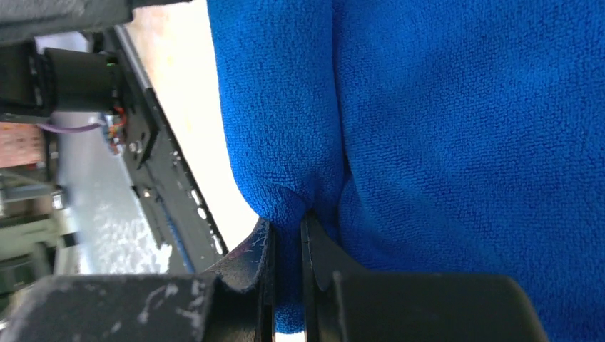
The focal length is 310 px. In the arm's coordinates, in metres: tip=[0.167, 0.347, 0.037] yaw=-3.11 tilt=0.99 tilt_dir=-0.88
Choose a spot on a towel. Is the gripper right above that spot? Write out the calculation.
Towel: pixel (428, 107)
Going straight down, the gripper lands at: (305, 212)
Gap right in the image ≈ 0.056 m
Gap up in the image ≈ 0.050 m
Image right, in the arm's axes = (cos(yaw), sin(yaw)) = (cos(-3.11), sin(-3.11)) = (-1.000, -0.032)
Image up, in the arm's axes = (-sin(yaw), cos(yaw)) = (0.032, -1.000)
Move = gap right × image right + gap up × image up = 0.056 × (-1.000, -0.032) + 0.050 × (0.032, -1.000) = (-0.054, -0.052) m
Goal = tip + move = (0.167, 0.347) + (-0.054, -0.052) = (0.113, 0.295) m
Distance to move = √((-0.054)² + (-0.052)²) = 0.075 m
Lined up (within 0.02 m)? 0.075 ≥ 0.02, so no
